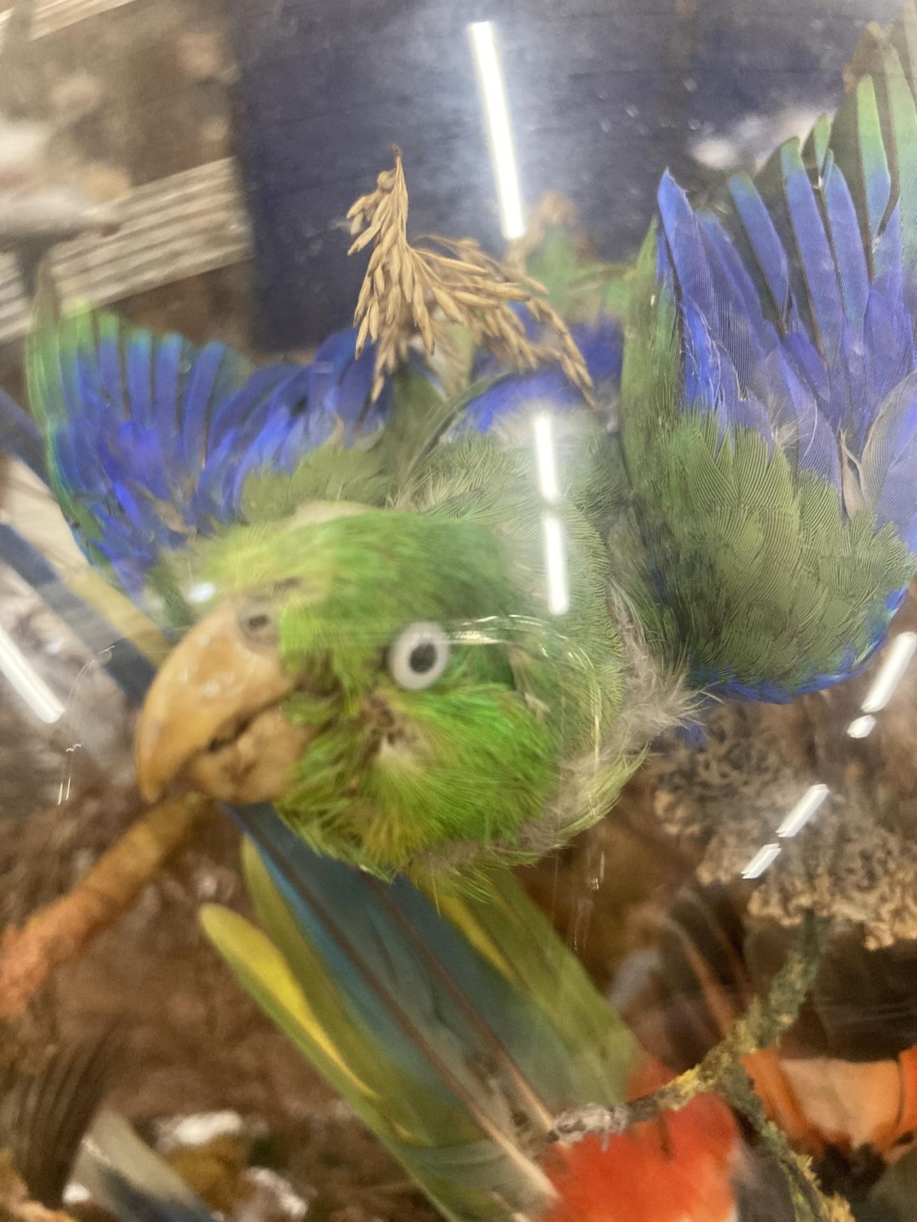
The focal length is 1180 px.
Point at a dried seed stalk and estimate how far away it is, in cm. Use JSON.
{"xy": [445, 292], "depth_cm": 17.3}
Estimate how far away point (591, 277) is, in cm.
17.7
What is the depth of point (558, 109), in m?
0.184
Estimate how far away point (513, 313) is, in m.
0.175
